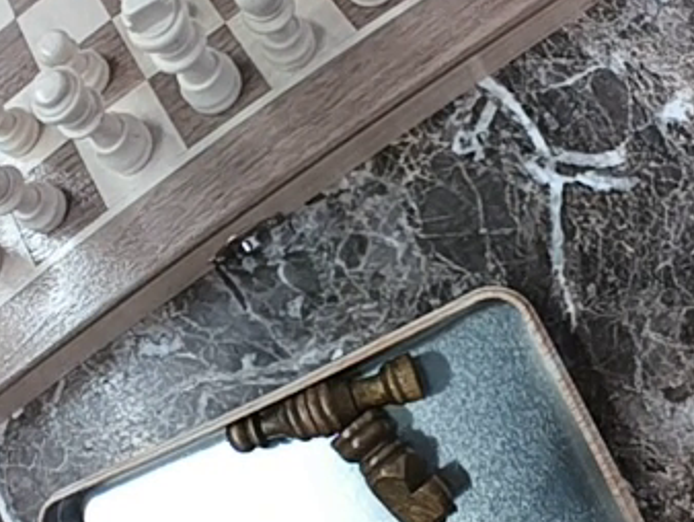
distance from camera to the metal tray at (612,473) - 17.6 centimetres
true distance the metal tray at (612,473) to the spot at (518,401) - 3.5 centimetres
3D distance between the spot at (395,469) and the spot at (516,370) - 4.6 centimetres
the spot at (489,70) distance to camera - 21.2 centimetres
